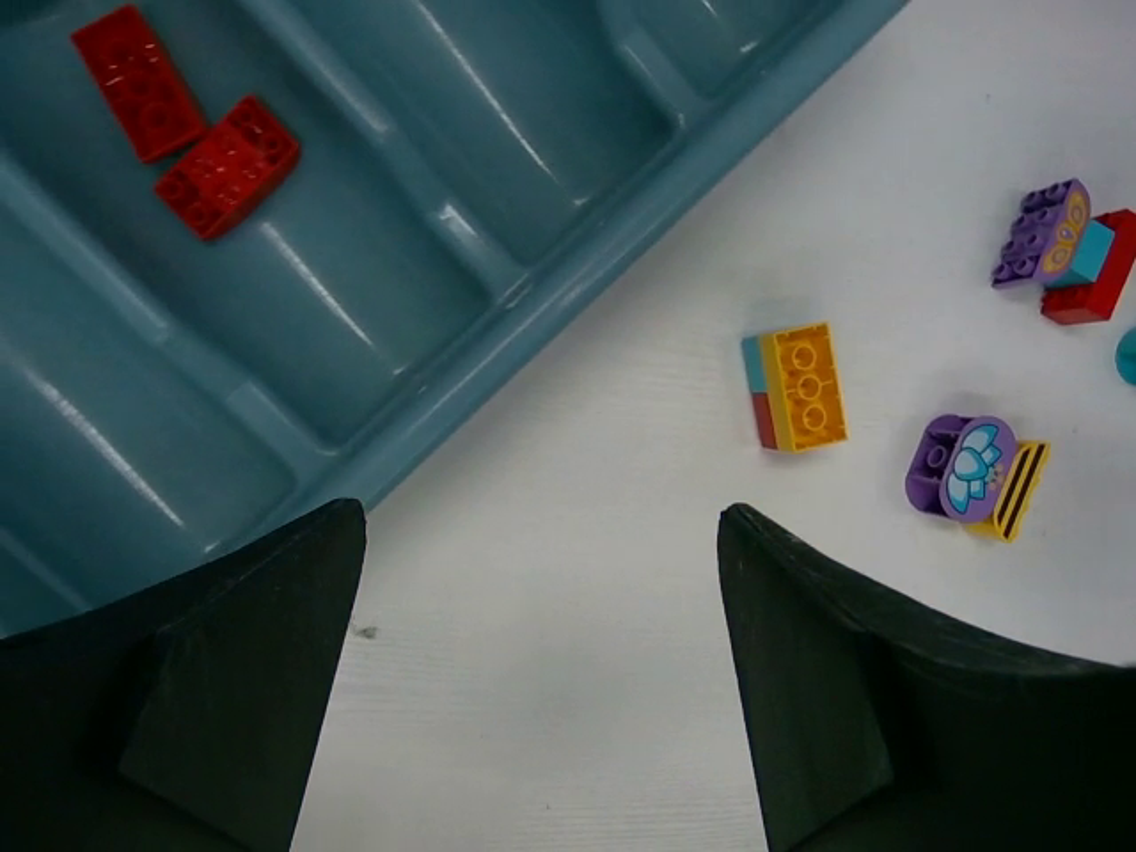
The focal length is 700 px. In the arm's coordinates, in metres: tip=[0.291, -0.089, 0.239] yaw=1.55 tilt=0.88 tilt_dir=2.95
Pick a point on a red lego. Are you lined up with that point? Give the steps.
Red lego: pixel (245, 155)
Spot straight below the gripper: (466, 459)
Gap right in the picture ≈ -0.104 m
Gap up in the picture ≈ 0.142 m
Picture right, in the arm's axes = (cos(yaw), sin(yaw)) = (cos(1.55), sin(1.55)) = (0.021, 1.000)
Picture up, in the arm's axes = (-sin(yaw), cos(yaw)) = (-1.000, 0.021)
Move = gap right × picture right + gap up × picture up = -0.104 × (0.021, 1.000) + 0.142 × (-1.000, 0.021) = (-0.144, -0.101) m
Goal = tip + move = (0.291, -0.089) + (-0.144, -0.101) = (0.147, -0.190) m
Length of the move = √((-0.144)² + (-0.101)²) = 0.176 m
Lined up (within 0.02 m)? 0.176 ≥ 0.02, so no
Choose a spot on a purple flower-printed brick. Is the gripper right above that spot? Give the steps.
Purple flower-printed brick: pixel (1051, 222)
Spot straight below the gripper: (466, 459)
Gap right in the picture ≈ 0.327 m
Gap up in the picture ≈ 0.136 m
Picture right, in the arm's axes = (cos(yaw), sin(yaw)) = (cos(1.55), sin(1.55)) = (0.021, 1.000)
Picture up, in the arm's axes = (-sin(yaw), cos(yaw)) = (-1.000, 0.021)
Move = gap right × picture right + gap up × picture up = 0.327 × (0.021, 1.000) + 0.136 × (-1.000, 0.021) = (-0.129, 0.330) m
Goal = tip + move = (0.291, -0.089) + (-0.129, 0.330) = (0.162, 0.241) m
Length of the move = √((-0.129)² + 0.330²) = 0.354 m
Lined up (within 0.02 m)? 0.354 ≥ 0.02, so no
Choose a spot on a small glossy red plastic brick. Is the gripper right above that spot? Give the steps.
Small glossy red plastic brick: pixel (148, 96)
Spot straight below the gripper: (466, 459)
Gap right in the picture ≈ -0.145 m
Gap up in the picture ≈ 0.165 m
Picture right, in the arm's axes = (cos(yaw), sin(yaw)) = (cos(1.55), sin(1.55)) = (0.021, 1.000)
Picture up, in the arm's axes = (-sin(yaw), cos(yaw)) = (-1.000, 0.021)
Move = gap right × picture right + gap up × picture up = -0.145 × (0.021, 1.000) + 0.165 × (-1.000, 0.021) = (-0.168, -0.142) m
Goal = tip + move = (0.291, -0.089) + (-0.168, -0.142) = (0.123, -0.231) m
Length of the move = √((-0.168)² + (-0.142)²) = 0.220 m
Lined up (within 0.02 m)? 0.220 ≥ 0.02, so no
